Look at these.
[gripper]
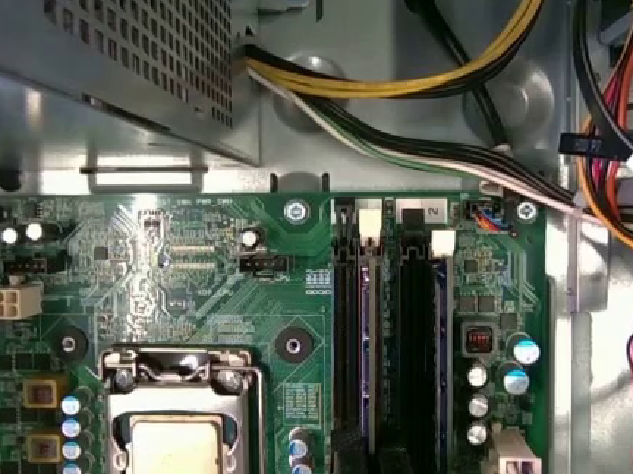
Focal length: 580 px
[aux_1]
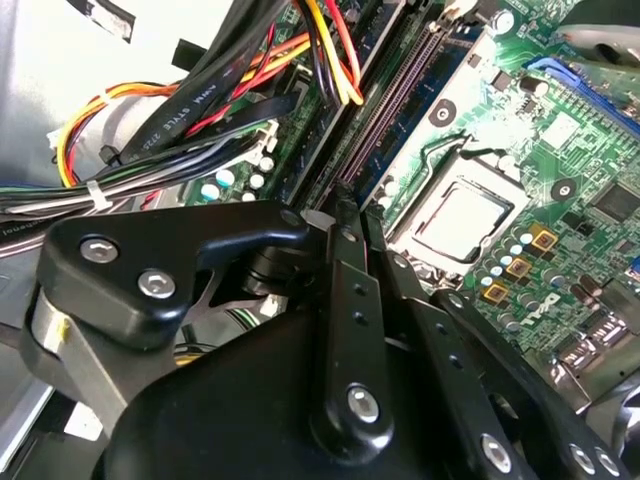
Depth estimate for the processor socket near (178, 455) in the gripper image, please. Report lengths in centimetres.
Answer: I'd estimate 18.8 cm.
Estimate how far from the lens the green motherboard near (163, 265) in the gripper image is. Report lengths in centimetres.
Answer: 19.1 cm or so.
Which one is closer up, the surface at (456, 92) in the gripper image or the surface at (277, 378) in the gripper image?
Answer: Should be the surface at (456, 92) in the gripper image.
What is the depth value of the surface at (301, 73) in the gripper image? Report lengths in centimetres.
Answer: Approximately 16.7 cm.
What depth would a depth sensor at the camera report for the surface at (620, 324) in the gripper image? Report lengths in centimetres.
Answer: 19.2 cm from the camera.
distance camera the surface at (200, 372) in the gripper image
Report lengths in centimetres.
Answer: Somewhere near 18.8 cm.
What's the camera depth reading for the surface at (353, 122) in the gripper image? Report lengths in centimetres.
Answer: 17.7 cm, roughly.
